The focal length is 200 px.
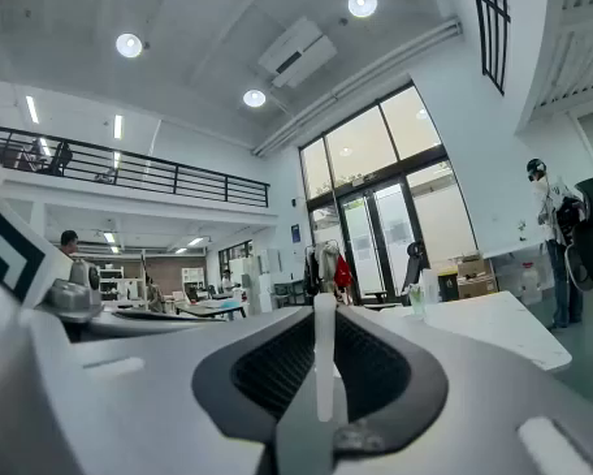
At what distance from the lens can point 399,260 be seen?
3314 mm

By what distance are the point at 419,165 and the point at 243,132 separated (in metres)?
4.598

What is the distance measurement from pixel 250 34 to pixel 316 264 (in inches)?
195.90

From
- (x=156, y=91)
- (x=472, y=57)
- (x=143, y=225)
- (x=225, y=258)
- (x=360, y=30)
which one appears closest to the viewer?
(x=472, y=57)

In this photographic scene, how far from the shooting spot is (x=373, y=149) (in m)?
3.543

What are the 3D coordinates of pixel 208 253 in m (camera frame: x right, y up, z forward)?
(-3.120, -0.593, 6.869)

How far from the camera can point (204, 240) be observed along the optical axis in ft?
18.965

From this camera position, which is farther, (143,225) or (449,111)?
(143,225)

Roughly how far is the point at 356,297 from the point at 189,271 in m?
5.741

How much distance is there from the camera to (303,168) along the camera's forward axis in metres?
4.956

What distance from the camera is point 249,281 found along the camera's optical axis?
5.384 m

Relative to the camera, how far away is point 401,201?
324.5 centimetres

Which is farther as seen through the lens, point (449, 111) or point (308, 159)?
point (308, 159)

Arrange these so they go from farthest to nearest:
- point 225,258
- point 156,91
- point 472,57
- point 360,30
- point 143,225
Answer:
point 225,258 > point 143,225 > point 156,91 > point 360,30 > point 472,57

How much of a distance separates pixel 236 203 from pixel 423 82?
15.439 ft

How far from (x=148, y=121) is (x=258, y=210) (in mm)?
3452

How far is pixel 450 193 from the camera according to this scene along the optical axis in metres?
2.586

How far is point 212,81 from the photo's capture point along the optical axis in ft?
12.159

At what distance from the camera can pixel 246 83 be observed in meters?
3.892

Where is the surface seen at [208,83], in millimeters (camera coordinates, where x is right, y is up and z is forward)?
(-2251, 3585, 3766)

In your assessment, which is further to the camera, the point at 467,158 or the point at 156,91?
the point at 156,91

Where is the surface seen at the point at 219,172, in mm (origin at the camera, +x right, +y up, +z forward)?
(-1929, 1546, 4560)

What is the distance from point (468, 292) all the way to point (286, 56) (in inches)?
183.32
